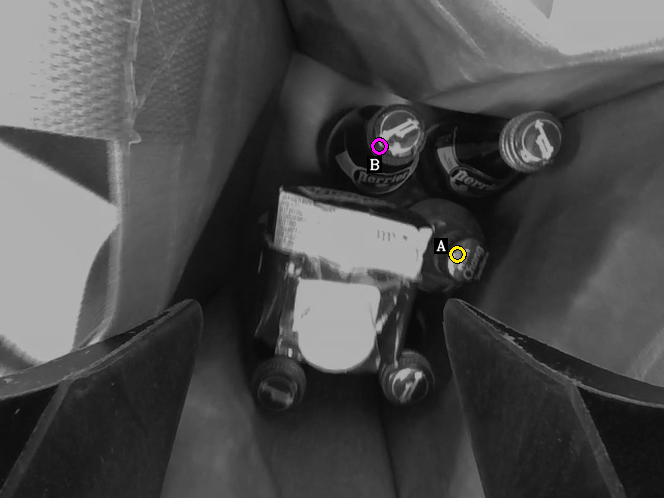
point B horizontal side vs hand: Right
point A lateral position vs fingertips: Right by 71 millimetres
